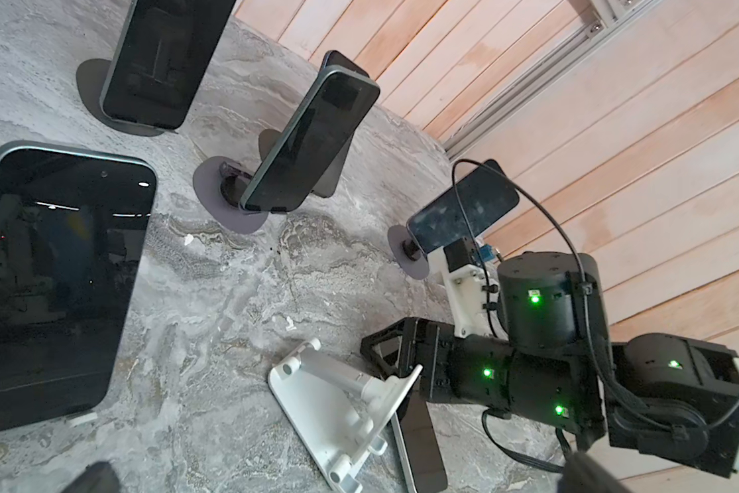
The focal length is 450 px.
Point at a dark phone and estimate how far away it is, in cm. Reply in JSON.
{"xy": [340, 99], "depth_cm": 36.2}
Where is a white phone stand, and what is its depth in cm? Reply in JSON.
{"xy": [340, 434], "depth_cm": 38.7}
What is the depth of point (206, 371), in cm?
34.2
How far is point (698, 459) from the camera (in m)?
0.297
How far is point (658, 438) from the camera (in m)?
0.302
